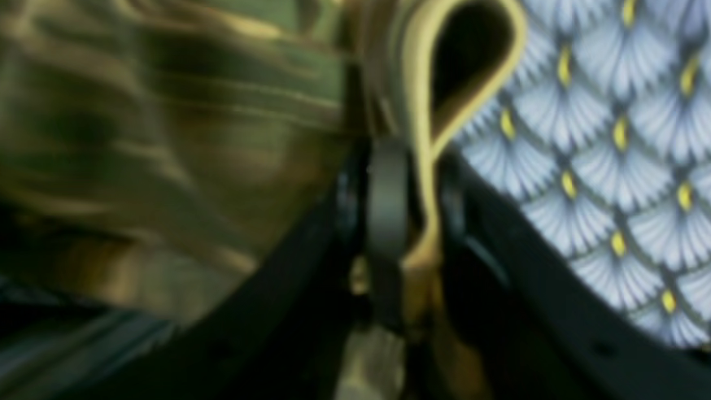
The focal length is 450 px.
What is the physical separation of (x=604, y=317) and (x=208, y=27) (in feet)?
0.494

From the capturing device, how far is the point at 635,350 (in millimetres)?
53

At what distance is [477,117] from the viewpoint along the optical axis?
0.160m

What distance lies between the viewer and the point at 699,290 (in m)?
0.150

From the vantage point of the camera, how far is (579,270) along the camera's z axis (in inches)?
6.36

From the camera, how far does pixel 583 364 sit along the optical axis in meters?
0.052

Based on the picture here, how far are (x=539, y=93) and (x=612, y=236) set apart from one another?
0.199ft

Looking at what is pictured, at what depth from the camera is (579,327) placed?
0.058 meters

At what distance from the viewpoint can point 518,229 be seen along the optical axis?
0.259ft

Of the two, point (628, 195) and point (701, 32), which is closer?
point (701, 32)

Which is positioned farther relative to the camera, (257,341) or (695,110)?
(695,110)

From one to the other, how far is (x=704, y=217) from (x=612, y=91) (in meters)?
0.057

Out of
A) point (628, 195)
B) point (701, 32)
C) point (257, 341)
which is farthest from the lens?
point (628, 195)

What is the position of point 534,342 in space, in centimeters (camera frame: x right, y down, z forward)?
(2.6, 2.1, 6.2)

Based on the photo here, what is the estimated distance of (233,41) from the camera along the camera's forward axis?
0.517 feet

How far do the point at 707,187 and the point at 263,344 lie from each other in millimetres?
158

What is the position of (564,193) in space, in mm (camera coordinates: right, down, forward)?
(78, -2, 157)

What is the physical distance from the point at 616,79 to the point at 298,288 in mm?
131

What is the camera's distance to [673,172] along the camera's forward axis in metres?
0.142

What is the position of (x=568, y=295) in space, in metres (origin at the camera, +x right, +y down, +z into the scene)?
(0.032, 0.014, 0.063)

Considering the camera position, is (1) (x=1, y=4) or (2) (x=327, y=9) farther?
(1) (x=1, y=4)

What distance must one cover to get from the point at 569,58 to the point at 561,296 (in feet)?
0.365

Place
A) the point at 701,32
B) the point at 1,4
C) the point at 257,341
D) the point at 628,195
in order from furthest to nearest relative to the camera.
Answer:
the point at 1,4 > the point at 628,195 > the point at 701,32 > the point at 257,341
